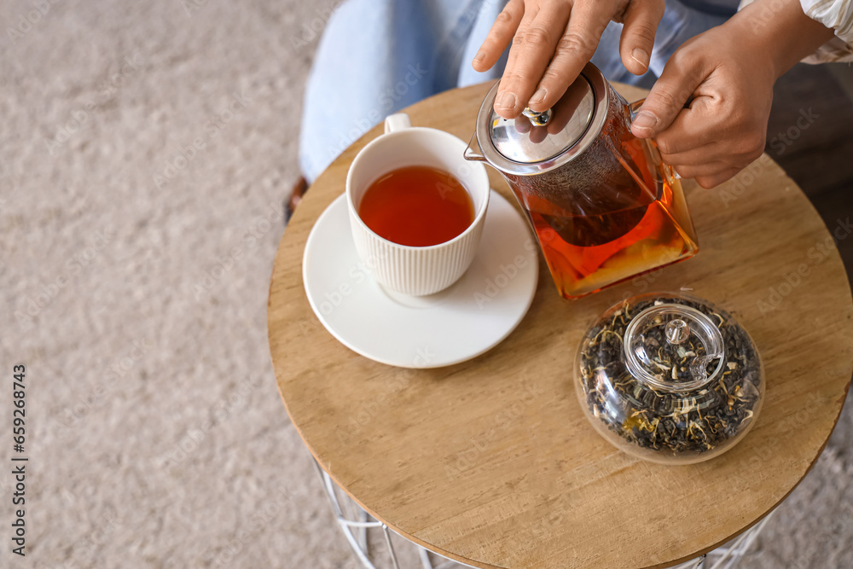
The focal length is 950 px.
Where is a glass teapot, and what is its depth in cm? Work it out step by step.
Position in the image: (588, 186)
Endpoints: (499, 84), (659, 266)
Apparent span = sqrt((659 - 499)**2 + (266 - 84)**2) = 242 px
Actual span ~ 14.0 cm
Distance = focal length * actual span / apparent span = 950 * 14.0 / 242 = 55.0 cm
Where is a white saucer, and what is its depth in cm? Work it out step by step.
Position in the image: (430, 315)
Endpoints: (309, 298), (534, 289)
Apparent span = sqrt((534 - 309)**2 + (298 - 289)**2) = 225 px
Actual span ~ 14.4 cm
Distance = focal length * actual span / apparent span = 950 * 14.4 / 225 = 60.8 cm
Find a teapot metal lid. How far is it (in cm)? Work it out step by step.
Position in the image: (544, 128)
Endpoints: (483, 153), (609, 101)
Apparent span = sqrt((609 - 483)**2 + (153 - 101)**2) = 136 px
Actual span ~ 7.3 cm
Distance = focal length * actual span / apparent span = 950 * 7.3 / 136 = 51.0 cm
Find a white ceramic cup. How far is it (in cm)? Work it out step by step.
Position in the image: (408, 258)
Endpoints: (406, 114), (421, 295)
Apparent span = sqrt((421 - 406)**2 + (295 - 114)**2) = 182 px
Actual span ~ 11.0 cm
Distance = focal length * actual span / apparent span = 950 * 11.0 / 182 = 57.4 cm
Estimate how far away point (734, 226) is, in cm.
64.4
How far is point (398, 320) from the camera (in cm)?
60.2
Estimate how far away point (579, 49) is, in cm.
52.7
